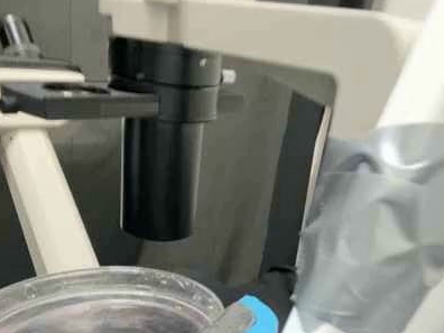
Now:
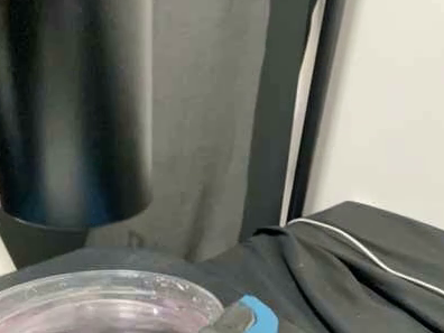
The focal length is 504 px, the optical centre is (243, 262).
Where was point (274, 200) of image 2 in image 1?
[289, 248]
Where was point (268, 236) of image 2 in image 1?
[279, 273]
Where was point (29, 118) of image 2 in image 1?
[146, 190]
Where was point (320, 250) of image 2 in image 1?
hidden
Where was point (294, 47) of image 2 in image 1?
[311, 125]
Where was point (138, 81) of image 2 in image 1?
[192, 175]
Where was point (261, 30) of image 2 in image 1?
[285, 112]
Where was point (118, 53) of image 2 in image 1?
[184, 165]
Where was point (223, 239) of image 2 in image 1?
[246, 278]
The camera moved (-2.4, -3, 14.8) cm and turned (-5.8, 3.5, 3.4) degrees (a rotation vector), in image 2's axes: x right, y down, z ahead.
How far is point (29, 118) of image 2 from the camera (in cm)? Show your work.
In image 1: (146, 190)
Lens distortion: small
Without the rotation = (146, 190) rotated by (5.8, -3.5, -3.4) degrees = (106, 143)
Disparity in x = 106 - 29 = 77 px
Pixels from centre = 106 - 243 = -137 px
Depth = (focal length * move right - pixels from centre * move ahead) / disparity = (504 * (-2.4) - (-137) * 14.8) / 77 = (-1209.6 - (-2027.6)) / 77 = 818 / 77 = 10.6 cm
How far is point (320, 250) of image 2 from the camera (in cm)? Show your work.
In image 1: hidden, so can't triangulate
Estimated depth ~ 62.9 cm
